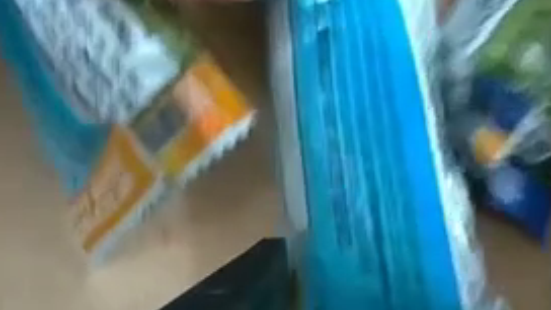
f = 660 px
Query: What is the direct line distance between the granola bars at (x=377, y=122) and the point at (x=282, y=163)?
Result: 1.7 centimeters
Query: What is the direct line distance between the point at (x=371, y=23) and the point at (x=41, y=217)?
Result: 6.9 centimeters
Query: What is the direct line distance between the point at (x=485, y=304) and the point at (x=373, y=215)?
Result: 2.3 centimeters
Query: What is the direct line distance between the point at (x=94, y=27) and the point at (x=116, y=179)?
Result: 2.5 centimeters
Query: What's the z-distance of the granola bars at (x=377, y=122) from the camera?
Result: 10.1 centimeters
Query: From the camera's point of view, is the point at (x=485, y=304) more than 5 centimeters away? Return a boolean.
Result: true
